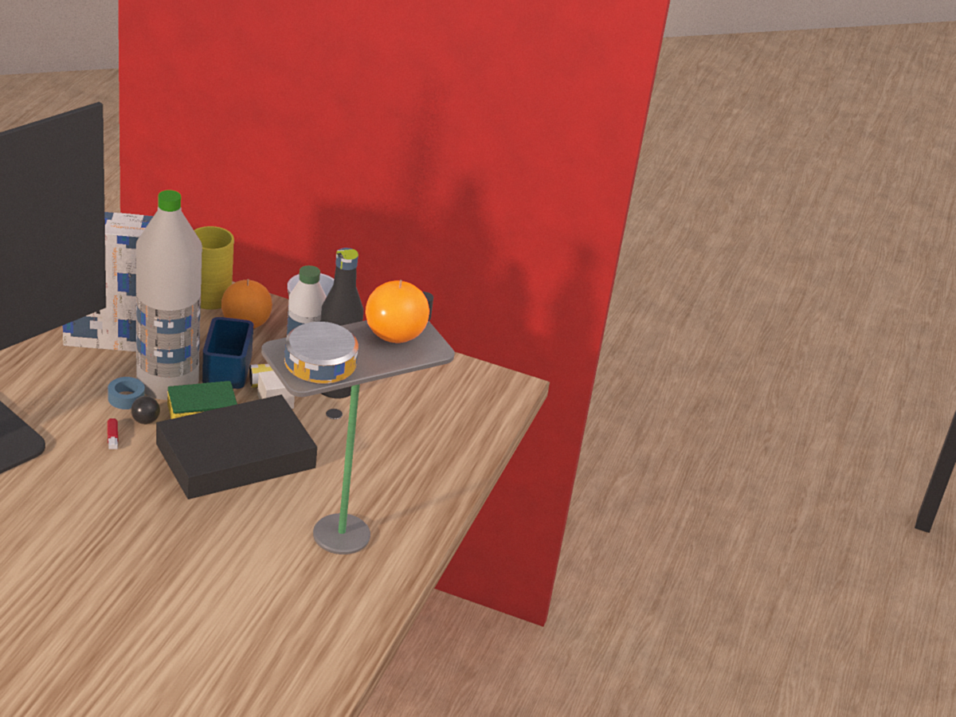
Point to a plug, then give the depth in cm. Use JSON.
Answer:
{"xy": [112, 433], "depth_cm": 226.9}

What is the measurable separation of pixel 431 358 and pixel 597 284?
0.78 meters

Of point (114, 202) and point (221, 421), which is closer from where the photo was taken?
point (221, 421)

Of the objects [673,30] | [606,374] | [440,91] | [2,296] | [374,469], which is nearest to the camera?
[2,296]

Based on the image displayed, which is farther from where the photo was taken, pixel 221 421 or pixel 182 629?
pixel 221 421

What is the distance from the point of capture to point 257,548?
214.2 centimetres

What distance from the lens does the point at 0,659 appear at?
194.1 cm

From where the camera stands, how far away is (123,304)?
2.40 metres

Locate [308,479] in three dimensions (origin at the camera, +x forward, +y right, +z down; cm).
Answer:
(226.3, -23.0, 16.4)

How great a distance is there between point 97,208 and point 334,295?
1.134 ft

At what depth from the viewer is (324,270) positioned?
292.0cm

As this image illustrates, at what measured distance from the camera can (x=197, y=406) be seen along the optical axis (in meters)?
2.31

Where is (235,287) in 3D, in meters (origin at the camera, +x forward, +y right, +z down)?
(2.494, -0.364, -0.107)

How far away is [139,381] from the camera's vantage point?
7.748ft

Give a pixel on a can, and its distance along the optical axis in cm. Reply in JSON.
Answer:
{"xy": [321, 353], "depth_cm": 192.9}

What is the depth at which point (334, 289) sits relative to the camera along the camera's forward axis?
7.635 feet

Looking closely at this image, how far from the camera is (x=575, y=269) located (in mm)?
2734

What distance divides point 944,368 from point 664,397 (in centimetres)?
75.2

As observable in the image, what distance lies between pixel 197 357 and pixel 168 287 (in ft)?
0.48
